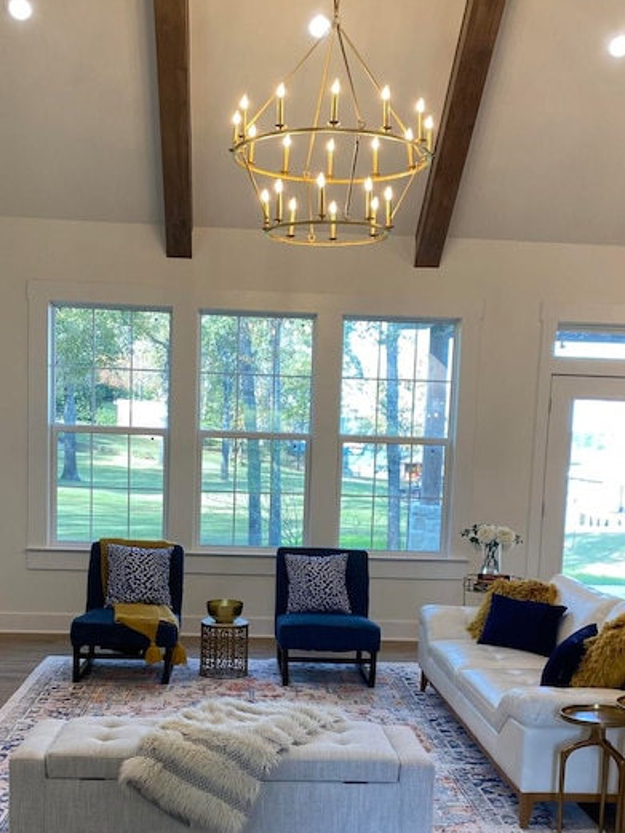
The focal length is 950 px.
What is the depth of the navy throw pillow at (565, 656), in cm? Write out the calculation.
Edges: (590, 623), (558, 688)
Actual size ≈ 31.1 cm
Size in pixels = √((590 − 558)² + (688 − 623)²) = 72 px
Depth = focal length × actual size ÷ size in pixels = 950 × 31.1 ÷ 72 = 410.3 cm
